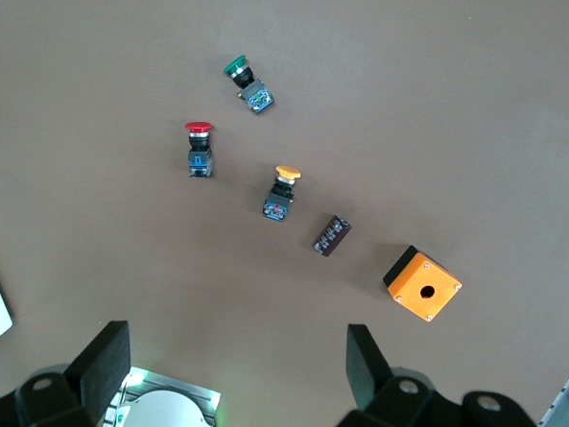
Input: How far must the jaws travel forward to reach the level of the green cap @ (239, 61)? Answer in mm.
Output: 377
Input: Can you see if the green cap @ (239, 61) is left of the fingertips? (Y/N)
Output: Y
